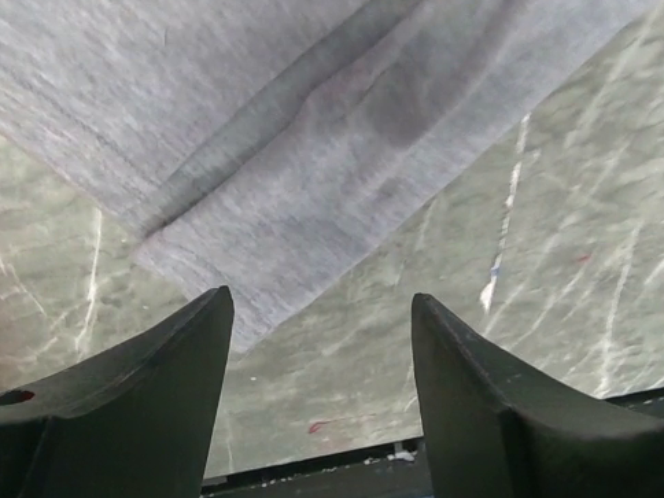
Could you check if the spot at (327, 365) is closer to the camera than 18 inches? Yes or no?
yes
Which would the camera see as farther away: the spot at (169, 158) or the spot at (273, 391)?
the spot at (273, 391)
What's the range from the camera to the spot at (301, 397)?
11.5 inches
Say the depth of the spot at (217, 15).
6.7 inches
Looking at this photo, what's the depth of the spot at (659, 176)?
9.9 inches
